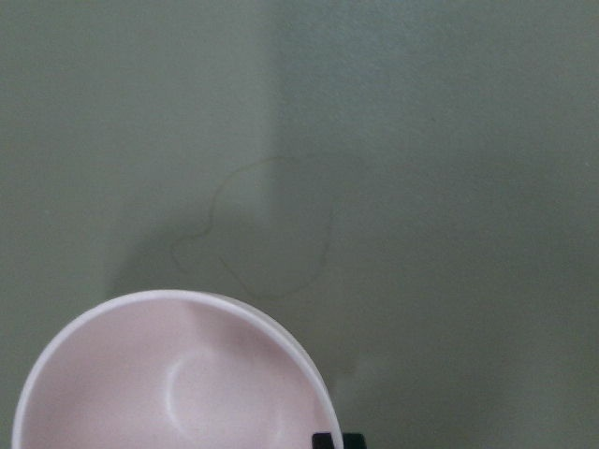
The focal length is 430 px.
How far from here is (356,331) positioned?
0.219 meters

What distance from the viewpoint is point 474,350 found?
0.212m

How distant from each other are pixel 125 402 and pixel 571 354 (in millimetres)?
210

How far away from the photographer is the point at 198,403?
0.207m

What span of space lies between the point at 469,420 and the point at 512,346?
0.042 m

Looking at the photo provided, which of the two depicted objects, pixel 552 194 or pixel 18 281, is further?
pixel 18 281

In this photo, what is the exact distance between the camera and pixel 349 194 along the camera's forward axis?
0.220 metres

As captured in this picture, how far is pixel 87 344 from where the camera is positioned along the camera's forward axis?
17.4 centimetres

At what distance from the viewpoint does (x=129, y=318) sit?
0.598ft

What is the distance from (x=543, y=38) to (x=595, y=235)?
0.325 ft

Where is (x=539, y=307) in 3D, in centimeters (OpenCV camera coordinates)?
(11.6, 4.1, 20.9)

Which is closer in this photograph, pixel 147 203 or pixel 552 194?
pixel 552 194

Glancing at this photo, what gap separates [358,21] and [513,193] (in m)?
0.116

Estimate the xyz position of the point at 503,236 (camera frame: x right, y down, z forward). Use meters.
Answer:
(0.100, 0.007, 0.211)

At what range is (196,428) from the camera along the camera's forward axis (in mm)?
207

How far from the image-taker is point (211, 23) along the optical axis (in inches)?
9.01

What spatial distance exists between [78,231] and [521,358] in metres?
0.239

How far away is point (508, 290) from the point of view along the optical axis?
8.30 inches

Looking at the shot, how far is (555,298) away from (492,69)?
0.381 feet

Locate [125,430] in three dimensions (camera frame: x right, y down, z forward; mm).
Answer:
(-78, 93, 193)
